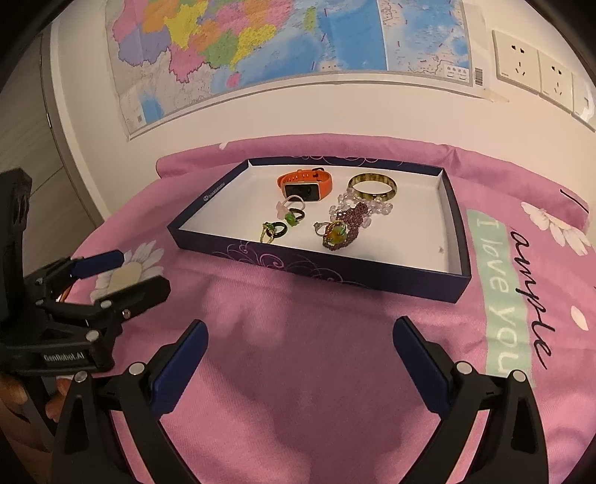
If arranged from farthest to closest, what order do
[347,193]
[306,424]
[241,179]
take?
1. [241,179]
2. [347,193]
3. [306,424]

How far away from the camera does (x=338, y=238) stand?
0.20 meters

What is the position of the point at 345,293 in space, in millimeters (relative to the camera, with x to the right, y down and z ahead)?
(35, 27, 170)

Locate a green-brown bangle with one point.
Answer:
(373,186)

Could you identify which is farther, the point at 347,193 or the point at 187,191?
the point at 187,191

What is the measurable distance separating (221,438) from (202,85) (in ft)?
1.82

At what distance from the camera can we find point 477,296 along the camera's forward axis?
14.1 centimetres

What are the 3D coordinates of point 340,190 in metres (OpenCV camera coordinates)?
(0.052, -0.085, 0.275)

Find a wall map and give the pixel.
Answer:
(283,41)

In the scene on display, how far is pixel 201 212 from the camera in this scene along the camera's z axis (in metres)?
0.27

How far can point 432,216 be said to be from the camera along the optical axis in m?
0.22

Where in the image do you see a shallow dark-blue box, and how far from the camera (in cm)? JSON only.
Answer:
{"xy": [335, 272], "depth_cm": 17.0}

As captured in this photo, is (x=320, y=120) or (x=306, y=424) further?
(x=320, y=120)

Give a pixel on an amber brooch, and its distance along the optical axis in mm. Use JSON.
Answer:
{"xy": [337, 235], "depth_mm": 199}

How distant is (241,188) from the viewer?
1.065ft

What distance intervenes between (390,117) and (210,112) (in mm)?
362

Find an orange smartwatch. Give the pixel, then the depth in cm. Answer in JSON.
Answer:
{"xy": [306, 184], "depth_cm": 25.2}

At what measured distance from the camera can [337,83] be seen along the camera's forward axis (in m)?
0.28

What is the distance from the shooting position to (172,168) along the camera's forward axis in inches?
19.78

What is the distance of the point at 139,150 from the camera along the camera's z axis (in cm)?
55.9

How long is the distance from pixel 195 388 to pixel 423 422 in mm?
150

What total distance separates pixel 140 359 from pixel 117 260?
0.324ft
